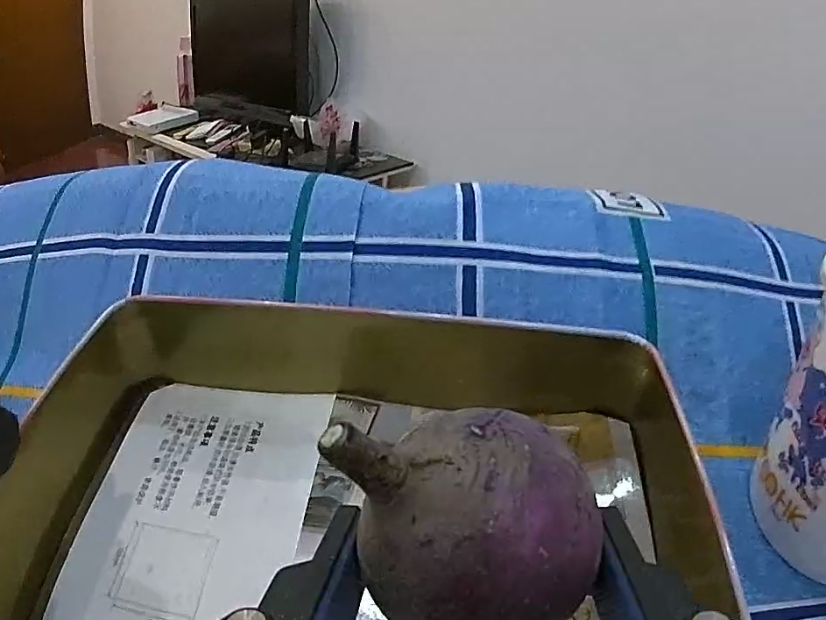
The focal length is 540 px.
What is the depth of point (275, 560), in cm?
15.3
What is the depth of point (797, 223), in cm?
90.3
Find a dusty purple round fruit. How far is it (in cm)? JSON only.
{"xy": [479, 538], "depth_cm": 8.6}
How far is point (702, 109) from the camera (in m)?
0.919
